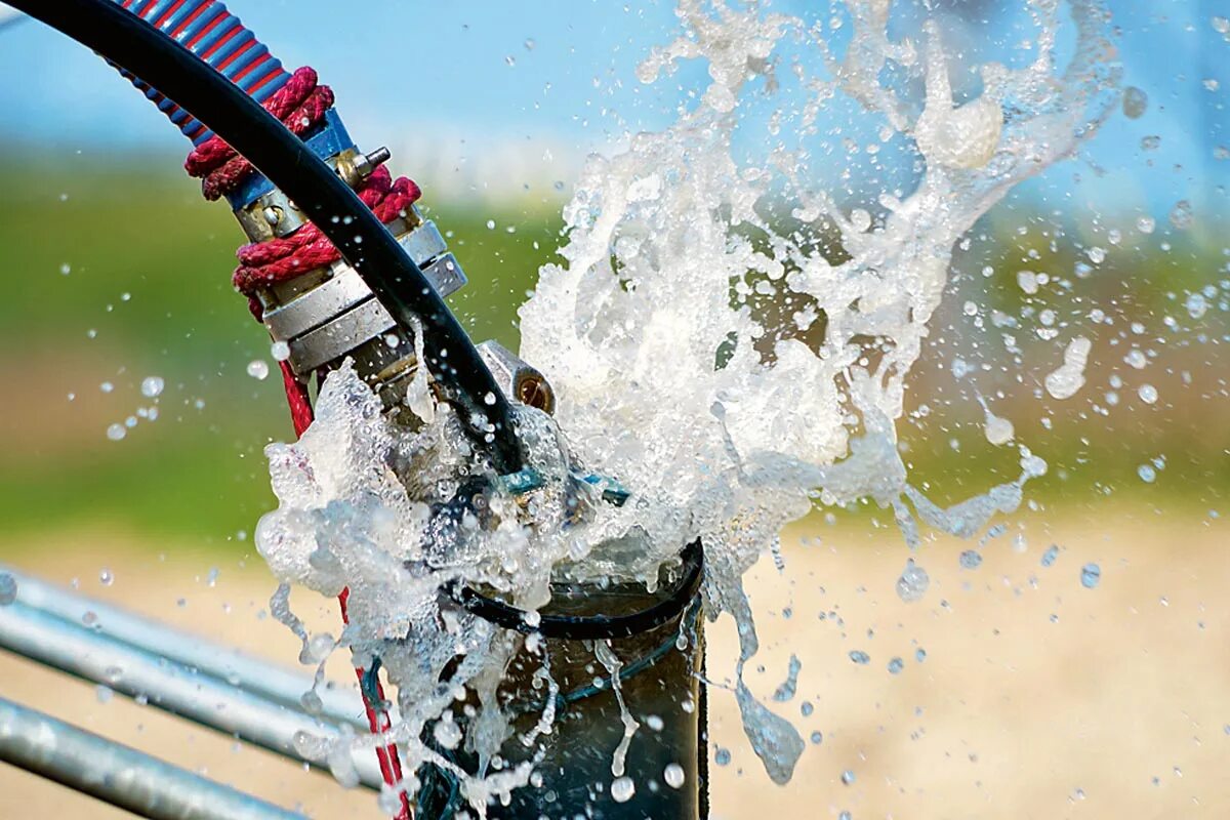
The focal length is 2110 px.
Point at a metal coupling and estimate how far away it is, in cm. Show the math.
Location: (357, 313)
Opposite edges: (288, 359), (455, 258)
Span in pixels = √((455 - 288)² + (359 - 258)²) = 195 px
Real span ≈ 9.7 cm
Distance = focal length × real span / span in pixels = 2110 × 9.7 / 195 = 105.0 cm
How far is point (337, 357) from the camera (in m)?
1.043
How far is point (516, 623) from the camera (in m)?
0.972
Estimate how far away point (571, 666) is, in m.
0.994
